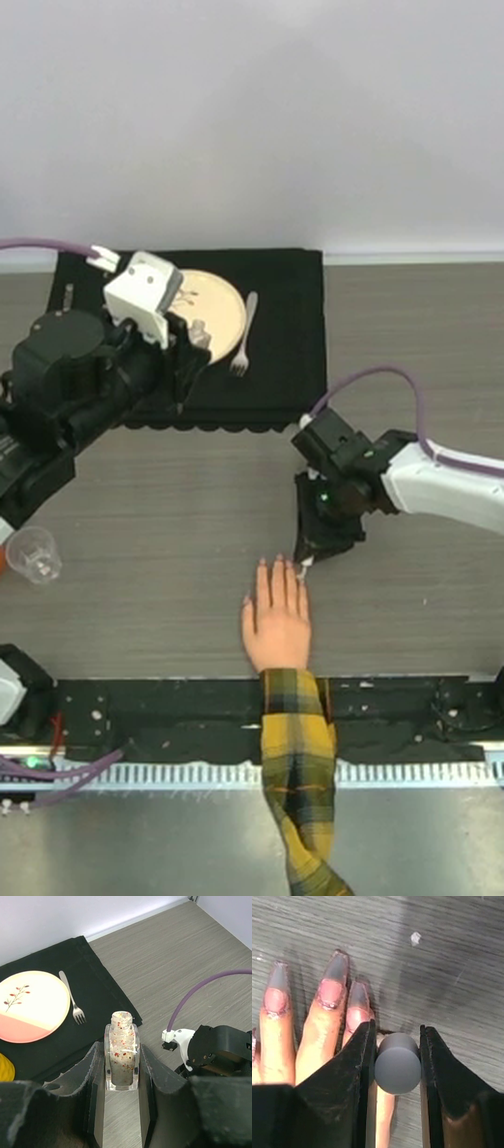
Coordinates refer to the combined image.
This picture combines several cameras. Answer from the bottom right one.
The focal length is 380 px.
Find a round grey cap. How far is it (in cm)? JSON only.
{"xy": [398, 1065], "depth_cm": 12.0}
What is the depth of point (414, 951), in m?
0.137
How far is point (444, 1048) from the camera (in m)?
0.114
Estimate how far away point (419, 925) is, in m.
0.130
